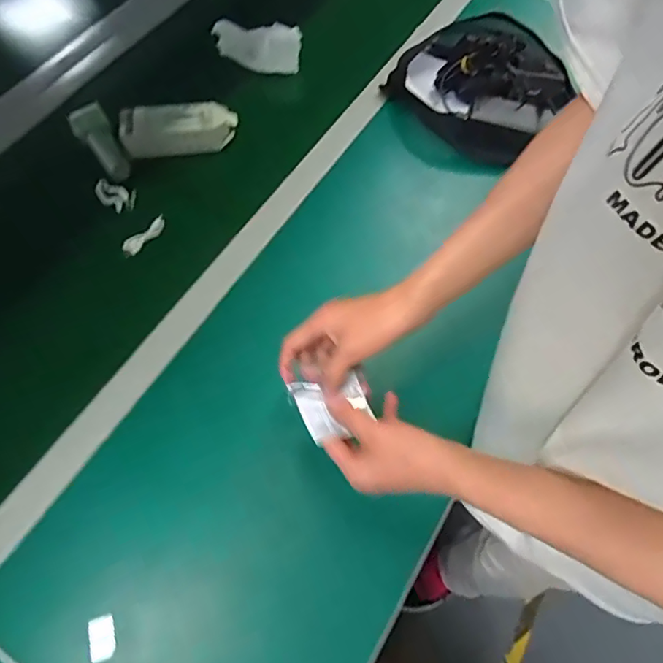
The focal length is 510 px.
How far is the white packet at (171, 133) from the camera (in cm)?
72.1
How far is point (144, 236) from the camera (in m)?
0.659
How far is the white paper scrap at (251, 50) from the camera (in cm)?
78.9
